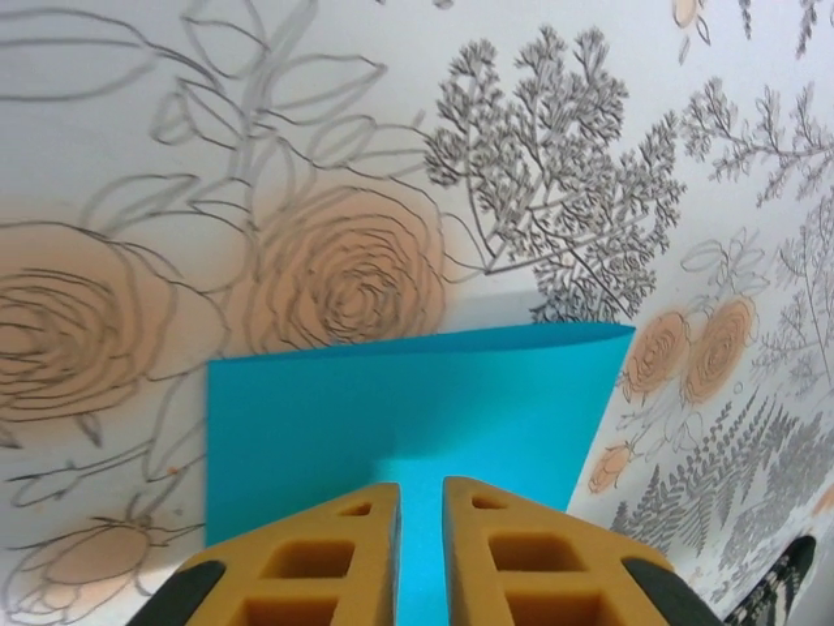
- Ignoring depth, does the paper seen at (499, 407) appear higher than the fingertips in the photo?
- yes
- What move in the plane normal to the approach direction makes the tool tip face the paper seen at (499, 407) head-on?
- 1.6 cm right / 0.8 cm up
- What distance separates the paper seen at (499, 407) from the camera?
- 10.7 cm
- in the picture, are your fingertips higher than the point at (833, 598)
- yes
